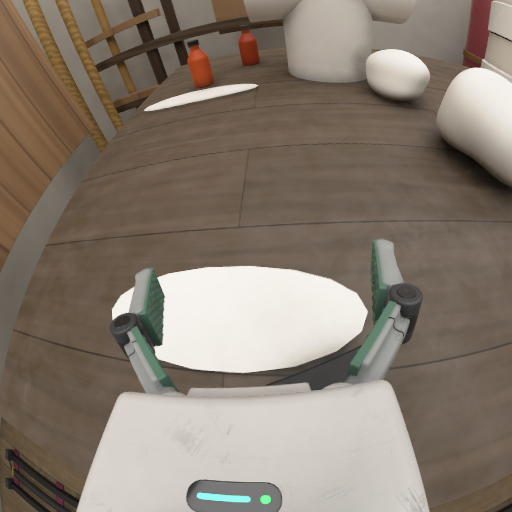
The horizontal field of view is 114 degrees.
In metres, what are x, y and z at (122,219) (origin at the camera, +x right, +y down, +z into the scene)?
(-0.220, -0.060, 0.380)

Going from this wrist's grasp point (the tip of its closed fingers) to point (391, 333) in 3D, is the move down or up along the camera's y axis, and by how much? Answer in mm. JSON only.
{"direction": "down", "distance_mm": 21}

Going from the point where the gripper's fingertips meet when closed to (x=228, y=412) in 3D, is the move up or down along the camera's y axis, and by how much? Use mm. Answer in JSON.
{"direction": "down", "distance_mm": 28}

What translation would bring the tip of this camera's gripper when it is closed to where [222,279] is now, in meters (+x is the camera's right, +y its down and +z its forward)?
(-0.041, 0.017, 0.127)

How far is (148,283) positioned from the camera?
142 mm

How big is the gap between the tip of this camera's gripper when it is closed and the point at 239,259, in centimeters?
14.5

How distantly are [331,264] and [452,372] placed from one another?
0.18 m

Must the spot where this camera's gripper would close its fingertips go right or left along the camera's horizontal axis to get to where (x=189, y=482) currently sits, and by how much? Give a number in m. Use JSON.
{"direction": "left", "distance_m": 0.017}

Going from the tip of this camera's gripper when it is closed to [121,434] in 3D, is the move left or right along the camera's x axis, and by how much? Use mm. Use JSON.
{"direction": "left", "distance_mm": 38}

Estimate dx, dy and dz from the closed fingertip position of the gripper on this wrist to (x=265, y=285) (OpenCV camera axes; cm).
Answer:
(0.6, 2.3, 11.5)

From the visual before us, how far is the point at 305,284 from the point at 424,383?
16.5cm

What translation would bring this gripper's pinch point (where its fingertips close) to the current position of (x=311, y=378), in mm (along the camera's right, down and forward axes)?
(41, 89, 28)

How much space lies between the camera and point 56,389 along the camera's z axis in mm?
235

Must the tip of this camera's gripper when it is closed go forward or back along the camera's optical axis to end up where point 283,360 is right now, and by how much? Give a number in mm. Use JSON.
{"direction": "forward", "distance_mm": 69}

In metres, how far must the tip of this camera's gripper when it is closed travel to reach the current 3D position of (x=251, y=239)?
0.16

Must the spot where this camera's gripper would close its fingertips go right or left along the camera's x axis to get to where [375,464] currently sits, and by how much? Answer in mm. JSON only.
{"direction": "right", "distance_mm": 20}

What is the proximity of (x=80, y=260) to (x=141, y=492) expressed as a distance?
1.345 ft

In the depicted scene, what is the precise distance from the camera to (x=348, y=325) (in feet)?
0.77

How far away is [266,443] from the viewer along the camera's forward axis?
4.5cm

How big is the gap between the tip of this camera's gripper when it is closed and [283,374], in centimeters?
12.4
